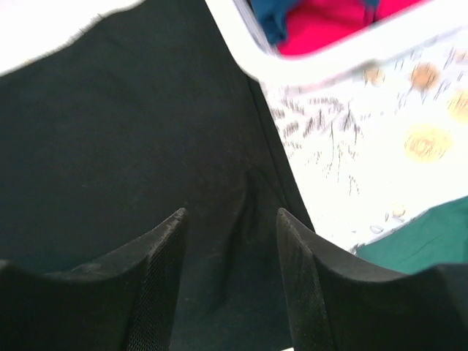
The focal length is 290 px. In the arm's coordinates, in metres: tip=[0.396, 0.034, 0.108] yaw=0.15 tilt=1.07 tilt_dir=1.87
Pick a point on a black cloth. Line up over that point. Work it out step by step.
Black cloth: pixel (139, 123)
Spot straight below the gripper: (263, 221)
Error right in the picture: about -0.122 m
Error up in the picture: about 0.096 m
Picture right, in the arm's axes = (cos(yaw), sin(yaw)) = (cos(0.15), sin(0.15)) = (0.989, 0.149)
Picture up, in the arm's axes = (-sin(yaw), cos(yaw)) = (-0.149, 0.989)
Move = error right * picture right + error up * picture up = -0.122 * (0.989, 0.149) + 0.096 * (-0.149, 0.989) = (-0.135, 0.077) m
Goal = tip + move = (0.396, 0.034) + (-0.135, 0.077) = (0.261, 0.111) m
Length of the move = sqrt((-0.135)^2 + 0.077^2) = 0.155 m
Lined up to begin with (within 0.02 m)? 0.155 >= 0.02, so no
